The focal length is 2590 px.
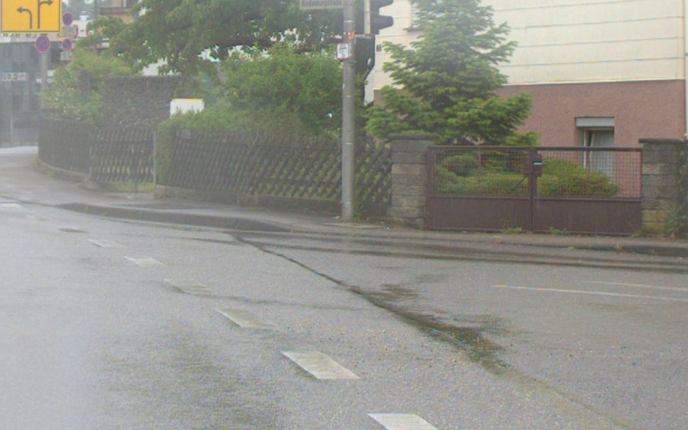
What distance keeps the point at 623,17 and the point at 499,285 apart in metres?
13.7

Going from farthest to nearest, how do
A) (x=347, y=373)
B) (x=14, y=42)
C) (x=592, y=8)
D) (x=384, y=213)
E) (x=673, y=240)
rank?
(x=14, y=42) > (x=592, y=8) > (x=384, y=213) > (x=673, y=240) > (x=347, y=373)

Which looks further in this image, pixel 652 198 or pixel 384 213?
pixel 384 213

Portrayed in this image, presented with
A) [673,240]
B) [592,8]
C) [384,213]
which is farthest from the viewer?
[592,8]

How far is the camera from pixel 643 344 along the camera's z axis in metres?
16.6

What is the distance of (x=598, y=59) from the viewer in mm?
34786

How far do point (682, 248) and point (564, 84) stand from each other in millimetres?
8576

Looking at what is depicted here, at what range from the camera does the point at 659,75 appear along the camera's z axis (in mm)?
33622

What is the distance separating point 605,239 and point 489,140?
15.6 feet

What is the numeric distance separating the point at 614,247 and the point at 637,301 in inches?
311

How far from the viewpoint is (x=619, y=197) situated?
29673mm

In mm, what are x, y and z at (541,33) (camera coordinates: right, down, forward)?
(2719, -2475, 35864)

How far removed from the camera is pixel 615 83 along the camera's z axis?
34.4 metres

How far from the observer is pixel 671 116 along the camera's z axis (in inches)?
1317

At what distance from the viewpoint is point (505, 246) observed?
27.6 m

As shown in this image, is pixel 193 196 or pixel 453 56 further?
pixel 193 196

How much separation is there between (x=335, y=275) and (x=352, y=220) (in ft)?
29.2

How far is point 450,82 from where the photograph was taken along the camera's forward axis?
32.2m

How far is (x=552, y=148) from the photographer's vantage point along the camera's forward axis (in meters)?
30.2

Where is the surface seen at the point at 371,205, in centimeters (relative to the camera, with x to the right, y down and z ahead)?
(33, -12, 3172)

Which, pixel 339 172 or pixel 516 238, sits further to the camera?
pixel 339 172

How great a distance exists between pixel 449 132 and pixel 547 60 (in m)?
4.49

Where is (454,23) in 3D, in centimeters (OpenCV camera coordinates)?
(137, -235, 3224)
